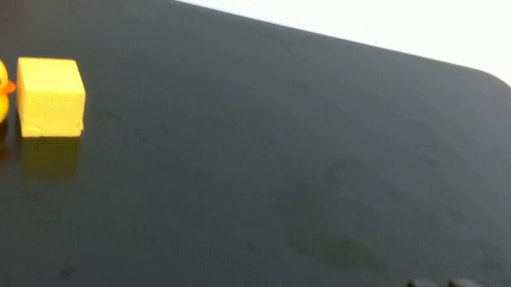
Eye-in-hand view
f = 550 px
(1) Could you tell me the width of the yellow cube at (50, 96)? [mm]
Solution: 52
